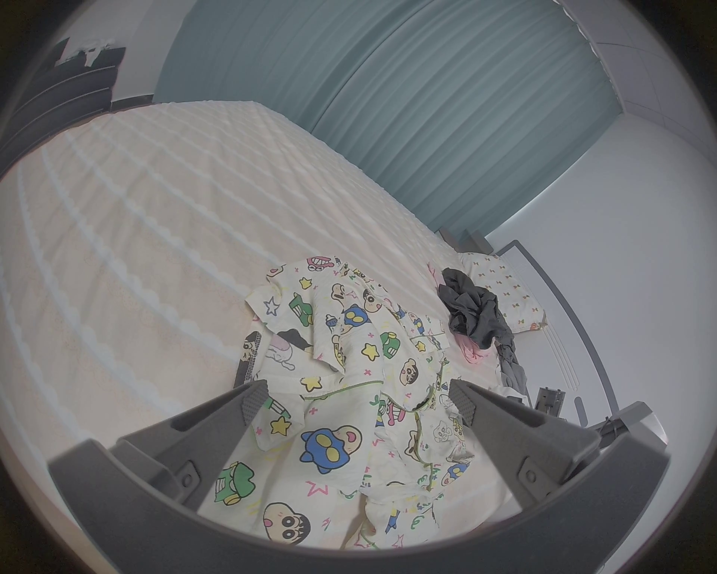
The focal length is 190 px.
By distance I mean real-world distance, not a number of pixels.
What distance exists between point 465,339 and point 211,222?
665mm

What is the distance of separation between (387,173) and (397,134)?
293mm

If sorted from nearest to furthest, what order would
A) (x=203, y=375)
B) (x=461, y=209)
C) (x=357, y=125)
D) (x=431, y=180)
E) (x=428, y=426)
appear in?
(x=203, y=375)
(x=428, y=426)
(x=357, y=125)
(x=431, y=180)
(x=461, y=209)

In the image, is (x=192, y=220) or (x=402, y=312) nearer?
(x=192, y=220)

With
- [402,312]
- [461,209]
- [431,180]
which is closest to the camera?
[402,312]

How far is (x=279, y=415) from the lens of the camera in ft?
0.49

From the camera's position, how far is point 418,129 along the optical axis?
105.1cm

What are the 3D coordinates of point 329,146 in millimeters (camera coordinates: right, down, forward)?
(-195, -991, 1180)

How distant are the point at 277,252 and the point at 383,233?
1.337 ft

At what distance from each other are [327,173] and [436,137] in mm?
994

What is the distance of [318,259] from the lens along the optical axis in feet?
1.08

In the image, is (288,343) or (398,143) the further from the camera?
(398,143)

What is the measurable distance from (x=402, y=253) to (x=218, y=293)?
548 millimetres

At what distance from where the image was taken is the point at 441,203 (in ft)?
4.63

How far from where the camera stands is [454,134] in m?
1.03

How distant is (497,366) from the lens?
2.161ft

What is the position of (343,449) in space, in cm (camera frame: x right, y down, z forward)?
(-1.3, 14.9, 14.3)

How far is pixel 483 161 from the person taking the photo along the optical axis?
3.709ft

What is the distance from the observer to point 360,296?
0.32 metres

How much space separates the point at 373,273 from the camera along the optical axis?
1.442 ft

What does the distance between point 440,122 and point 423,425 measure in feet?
5.20

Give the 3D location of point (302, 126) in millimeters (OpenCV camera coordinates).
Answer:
(-377, -1105, 1067)
